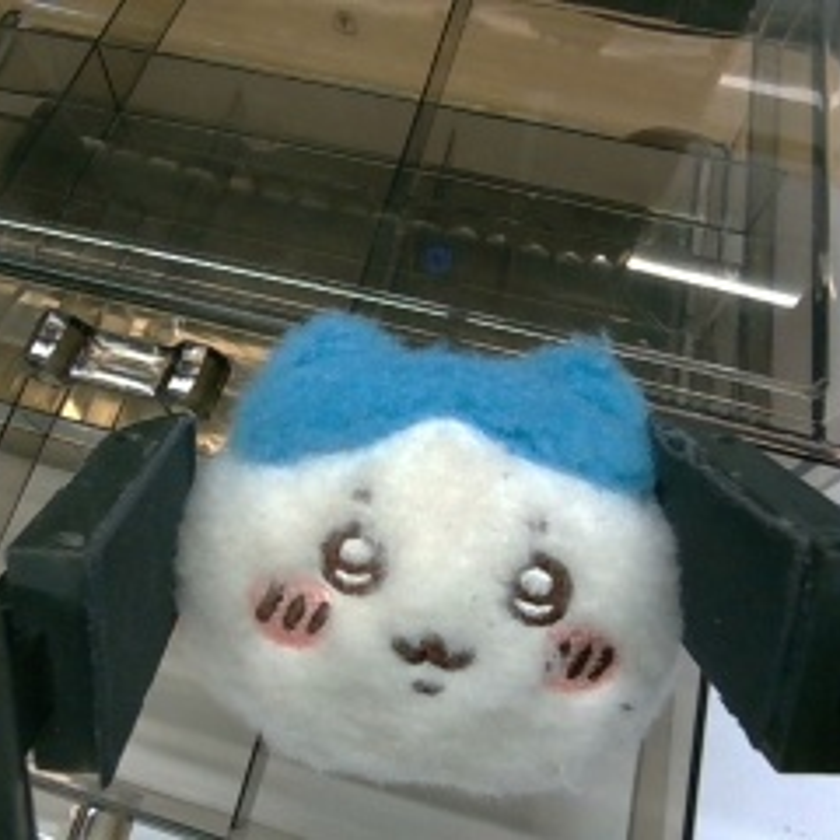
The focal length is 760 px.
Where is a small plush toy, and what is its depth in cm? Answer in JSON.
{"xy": [428, 568], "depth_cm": 6.8}
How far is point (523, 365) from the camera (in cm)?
7.9
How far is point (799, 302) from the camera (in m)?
0.120
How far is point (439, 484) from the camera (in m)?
0.068
